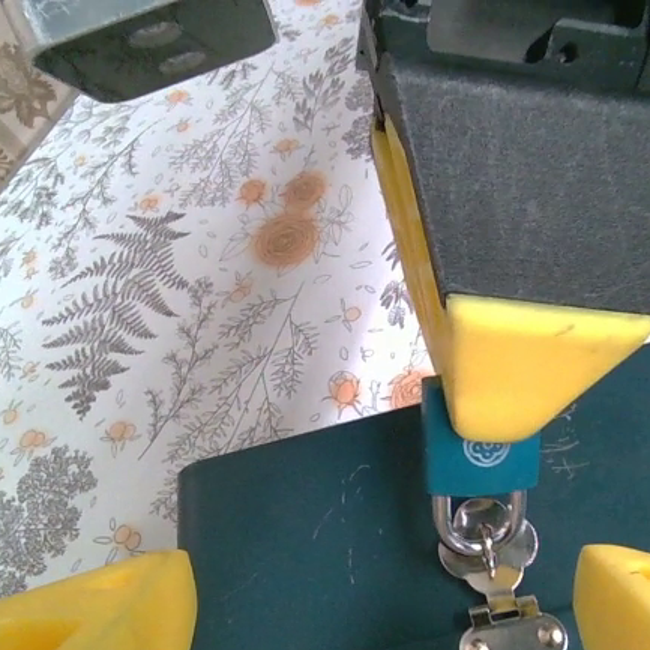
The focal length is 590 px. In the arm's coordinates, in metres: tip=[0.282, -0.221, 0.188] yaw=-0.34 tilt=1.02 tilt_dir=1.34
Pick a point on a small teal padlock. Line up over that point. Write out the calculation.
Small teal padlock: at (463, 469)
Going straight down, the gripper lands at: (412, 622)
Gap right in the picture ≈ 0.015 m
Gap up in the picture ≈ 0.027 m
Picture right, in the arm's axes = (cos(yaw), sin(yaw)) = (cos(-0.34), sin(-0.34)) = (0.943, -0.333)
Picture up, in the arm's axes = (-sin(yaw), cos(yaw)) = (0.333, 0.943)
Move = gap right × picture right + gap up × picture up = 0.015 × (0.943, -0.333) + 0.027 × (0.333, 0.943) = (0.023, 0.020) m
Target = tip + move = (0.282, -0.221) + (0.023, 0.020) = (0.305, -0.201) m
Distance to move = √(0.023² + 0.020²) = 0.030 m
Lined up before moving (within 0.02 m)? 0.030 ≥ 0.02, so no
